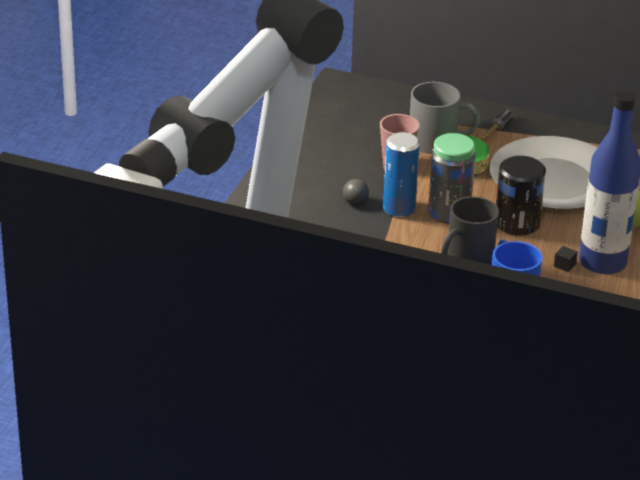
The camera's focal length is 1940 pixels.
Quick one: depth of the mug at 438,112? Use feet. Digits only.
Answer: 10.6
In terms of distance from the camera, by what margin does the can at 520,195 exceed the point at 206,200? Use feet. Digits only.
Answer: 2.5
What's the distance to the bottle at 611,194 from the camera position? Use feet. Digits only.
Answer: 9.6
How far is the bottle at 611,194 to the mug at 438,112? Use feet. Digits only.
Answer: 1.4
